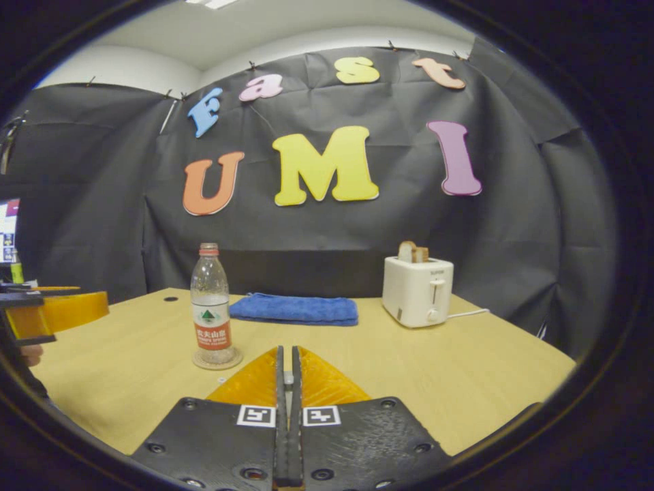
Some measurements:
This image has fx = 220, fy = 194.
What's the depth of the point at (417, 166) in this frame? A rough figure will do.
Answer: 0.65m.
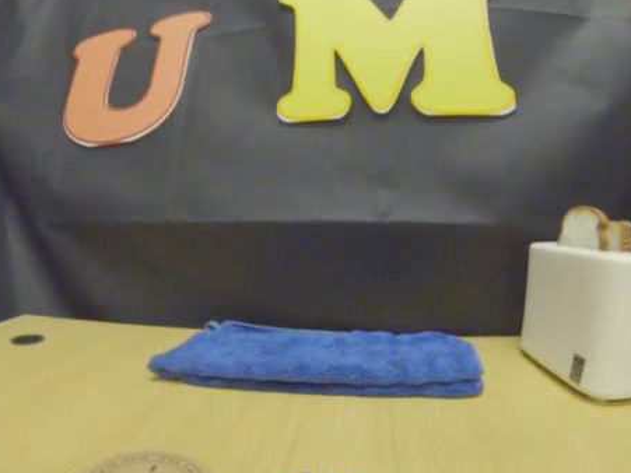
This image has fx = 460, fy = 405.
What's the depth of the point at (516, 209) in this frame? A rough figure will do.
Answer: 0.60m.
